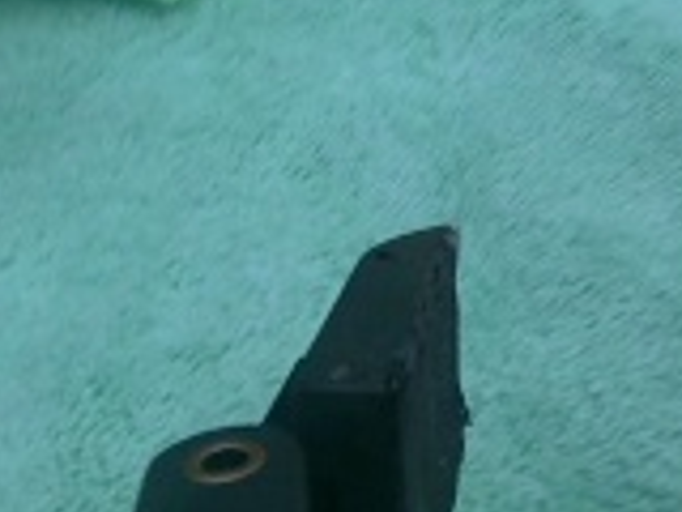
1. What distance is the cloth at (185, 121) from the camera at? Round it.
8 inches
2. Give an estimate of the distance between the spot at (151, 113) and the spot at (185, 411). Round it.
3 inches
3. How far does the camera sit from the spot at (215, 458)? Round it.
3 inches
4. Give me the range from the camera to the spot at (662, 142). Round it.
7 inches
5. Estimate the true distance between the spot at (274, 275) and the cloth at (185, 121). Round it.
2 inches
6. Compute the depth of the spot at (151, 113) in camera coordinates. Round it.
9 inches
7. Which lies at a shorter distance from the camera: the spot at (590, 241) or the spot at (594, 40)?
the spot at (590, 241)
